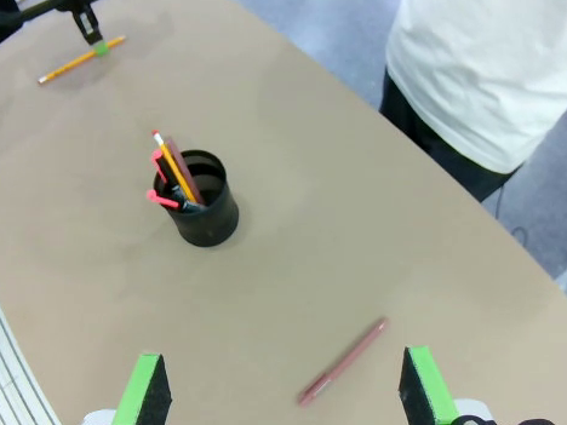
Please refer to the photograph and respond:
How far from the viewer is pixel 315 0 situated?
210.0 cm

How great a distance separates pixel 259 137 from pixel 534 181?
1423mm

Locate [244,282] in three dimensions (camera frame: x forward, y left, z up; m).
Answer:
(0.524, 0.047, -0.084)

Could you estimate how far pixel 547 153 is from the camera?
162.9 centimetres

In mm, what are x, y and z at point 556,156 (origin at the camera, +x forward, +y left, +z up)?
(1619, -1161, 252)

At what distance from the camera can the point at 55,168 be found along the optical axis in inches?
24.17

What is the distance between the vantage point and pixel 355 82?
1.838 metres

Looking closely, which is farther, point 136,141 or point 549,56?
point 136,141

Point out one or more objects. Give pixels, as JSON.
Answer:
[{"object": "pen holder", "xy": [200, 196]}]

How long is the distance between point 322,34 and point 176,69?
1.483 m

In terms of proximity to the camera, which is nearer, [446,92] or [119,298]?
[119,298]

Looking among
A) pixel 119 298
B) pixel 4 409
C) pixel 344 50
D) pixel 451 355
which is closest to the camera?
pixel 451 355

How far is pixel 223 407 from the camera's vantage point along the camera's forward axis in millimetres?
461

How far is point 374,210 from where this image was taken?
556 mm

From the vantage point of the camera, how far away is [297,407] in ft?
1.503

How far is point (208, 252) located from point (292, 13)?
6.062 feet

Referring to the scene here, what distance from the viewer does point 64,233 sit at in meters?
0.566

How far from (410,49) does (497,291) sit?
0.406 metres
